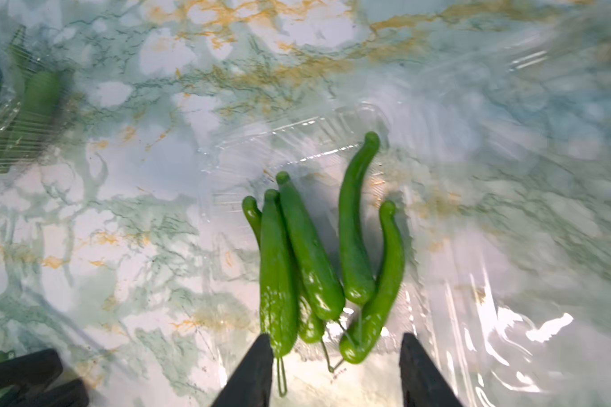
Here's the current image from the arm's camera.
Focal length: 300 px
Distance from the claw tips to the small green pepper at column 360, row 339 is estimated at 4.5 inches.
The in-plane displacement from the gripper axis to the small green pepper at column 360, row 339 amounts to 0.9 inches right and 3.5 inches down.
